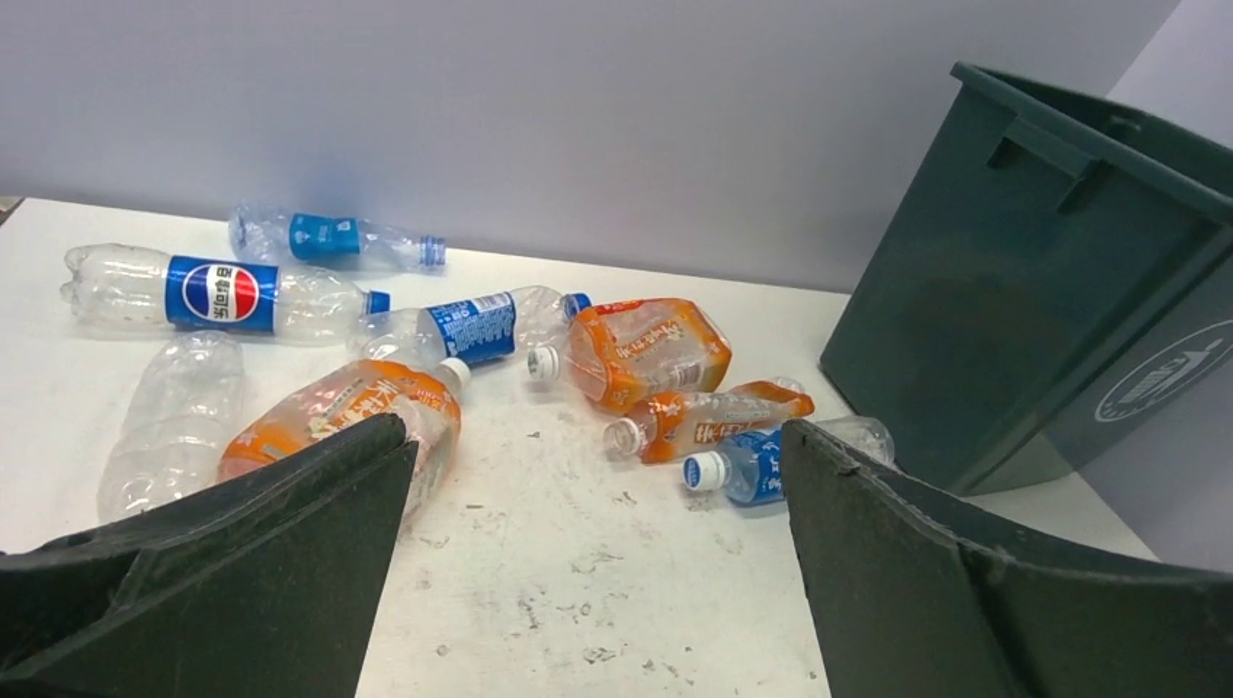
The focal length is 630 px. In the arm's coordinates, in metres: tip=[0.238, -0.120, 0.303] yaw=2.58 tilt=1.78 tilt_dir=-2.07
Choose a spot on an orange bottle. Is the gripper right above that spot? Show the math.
Orange bottle: at (678, 422)
Where the gripper would land: below the image
Offset right in the image ≈ 0.135 m
Offset up in the image ≈ 0.282 m
Image right, in the arm's axes = (cos(yaw), sin(yaw)) = (cos(2.58), sin(2.58)) = (-0.846, 0.533)
Image up, in the arm's axes = (-sin(yaw), cos(yaw)) = (-0.533, -0.846)
Move = offset right · image right + offset up · image up = 0.135 · (-0.846, 0.533) + 0.282 · (-0.533, -0.846) = (-0.265, -0.167) m
Target = tip + move = (0.238, -0.120) + (-0.265, -0.167) = (-0.027, -0.287) m
Distance to move = √((-0.265)² + (-0.167)²) = 0.313 m
Lined up (within 0.02 m)? 0.313 ≥ 0.02, so no
